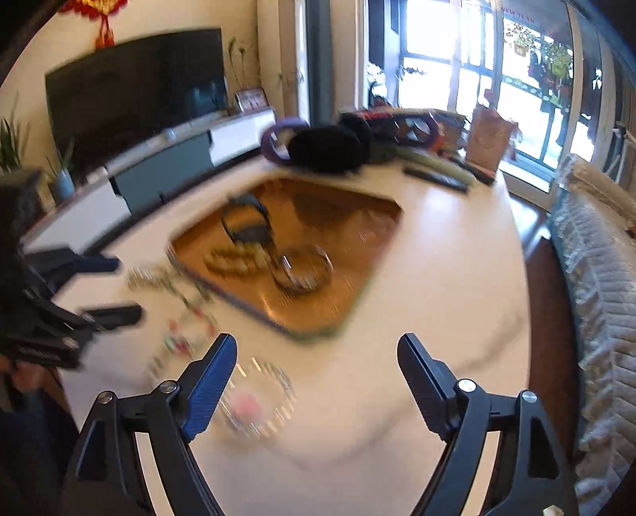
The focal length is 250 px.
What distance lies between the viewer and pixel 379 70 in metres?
1.938

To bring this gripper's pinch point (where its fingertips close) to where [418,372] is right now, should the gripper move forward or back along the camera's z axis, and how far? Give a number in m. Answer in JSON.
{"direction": "back", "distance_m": 0.044}

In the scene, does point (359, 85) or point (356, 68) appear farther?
point (359, 85)

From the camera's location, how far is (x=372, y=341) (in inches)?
8.07

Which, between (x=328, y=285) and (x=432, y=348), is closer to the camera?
(x=432, y=348)

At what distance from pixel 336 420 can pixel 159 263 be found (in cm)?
28.9

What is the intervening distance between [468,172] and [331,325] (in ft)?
1.615

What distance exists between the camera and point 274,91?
1.411 metres

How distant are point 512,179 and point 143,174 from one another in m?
2.536

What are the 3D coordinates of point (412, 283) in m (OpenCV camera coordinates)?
(0.104, 0.016, 0.252)

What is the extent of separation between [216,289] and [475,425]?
240mm

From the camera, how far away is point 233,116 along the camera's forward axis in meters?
1.253

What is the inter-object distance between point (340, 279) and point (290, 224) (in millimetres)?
121

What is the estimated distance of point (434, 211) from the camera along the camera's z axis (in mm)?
365

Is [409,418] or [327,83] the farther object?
[327,83]

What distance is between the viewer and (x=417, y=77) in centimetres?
234.7

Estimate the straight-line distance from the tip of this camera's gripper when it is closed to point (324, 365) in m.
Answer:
0.074

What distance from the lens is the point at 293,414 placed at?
6.29 inches

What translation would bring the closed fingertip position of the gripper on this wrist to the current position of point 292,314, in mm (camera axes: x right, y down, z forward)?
(-24, 6, 98)

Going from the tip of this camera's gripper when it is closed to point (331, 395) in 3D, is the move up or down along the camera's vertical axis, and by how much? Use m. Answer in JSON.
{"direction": "down", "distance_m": 0.061}

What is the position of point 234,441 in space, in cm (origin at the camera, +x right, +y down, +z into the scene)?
(-6.1, 12.8, 14.2)

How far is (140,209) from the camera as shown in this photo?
101.2 cm

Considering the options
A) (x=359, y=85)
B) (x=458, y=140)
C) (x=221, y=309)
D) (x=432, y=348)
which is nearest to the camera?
(x=432, y=348)

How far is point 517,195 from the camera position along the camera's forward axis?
1459mm

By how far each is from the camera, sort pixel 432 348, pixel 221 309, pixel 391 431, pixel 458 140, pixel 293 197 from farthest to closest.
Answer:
pixel 458 140, pixel 293 197, pixel 221 309, pixel 432 348, pixel 391 431

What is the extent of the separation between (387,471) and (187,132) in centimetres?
151.2

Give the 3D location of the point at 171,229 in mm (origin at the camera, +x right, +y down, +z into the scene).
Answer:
(-236, -66, 344)
